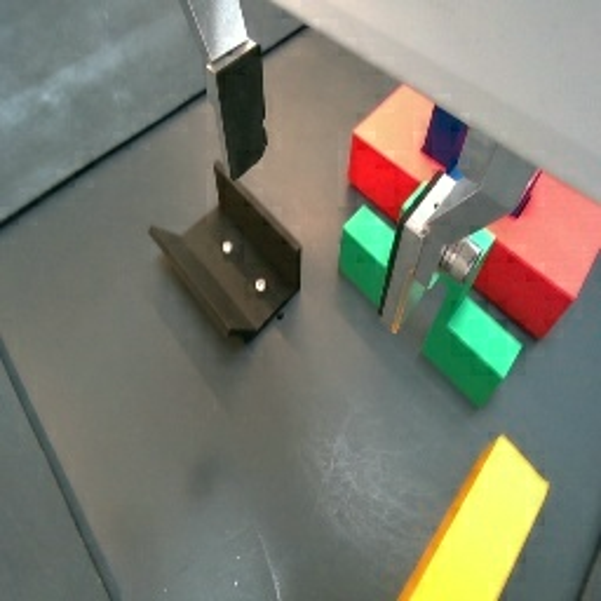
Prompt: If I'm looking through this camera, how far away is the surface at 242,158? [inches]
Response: That's 6.8 inches.

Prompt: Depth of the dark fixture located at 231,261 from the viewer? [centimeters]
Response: That's 36.8 centimeters.

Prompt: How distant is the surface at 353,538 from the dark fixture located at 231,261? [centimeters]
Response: Approximately 21.7 centimeters.

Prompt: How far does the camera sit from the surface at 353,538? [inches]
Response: About 10.5 inches from the camera.

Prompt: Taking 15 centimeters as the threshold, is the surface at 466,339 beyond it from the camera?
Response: Yep

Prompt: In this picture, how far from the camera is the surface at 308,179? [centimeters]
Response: Its depth is about 42.9 centimeters.

